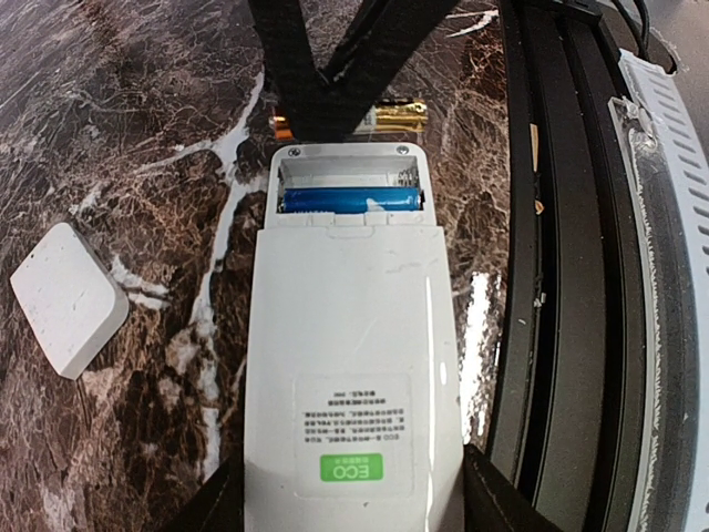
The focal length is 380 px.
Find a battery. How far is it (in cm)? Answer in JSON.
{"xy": [340, 200], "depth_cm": 11.5}
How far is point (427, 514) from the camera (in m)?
0.076
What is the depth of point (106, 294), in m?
0.109
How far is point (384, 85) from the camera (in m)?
0.083
